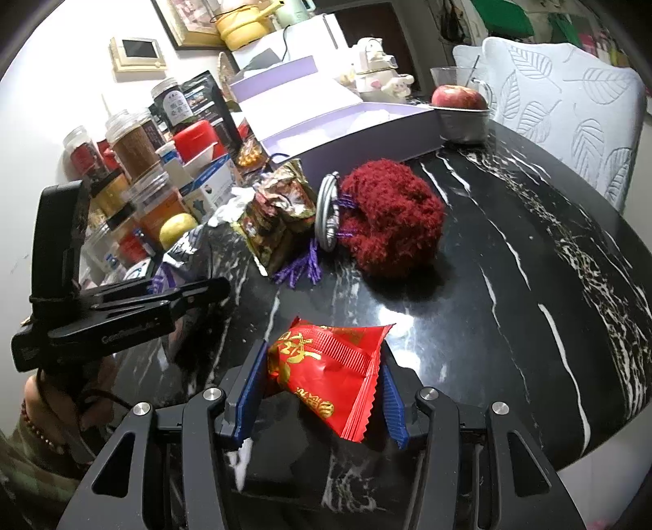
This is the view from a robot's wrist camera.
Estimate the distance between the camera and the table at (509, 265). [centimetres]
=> 13.3 centimetres
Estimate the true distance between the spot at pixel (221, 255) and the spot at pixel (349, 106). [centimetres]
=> 37.6 centimetres
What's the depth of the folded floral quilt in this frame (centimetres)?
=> No folded floral quilt in view
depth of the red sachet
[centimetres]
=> 9.3 centimetres
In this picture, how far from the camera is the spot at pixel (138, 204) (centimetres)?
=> 29.1 centimetres
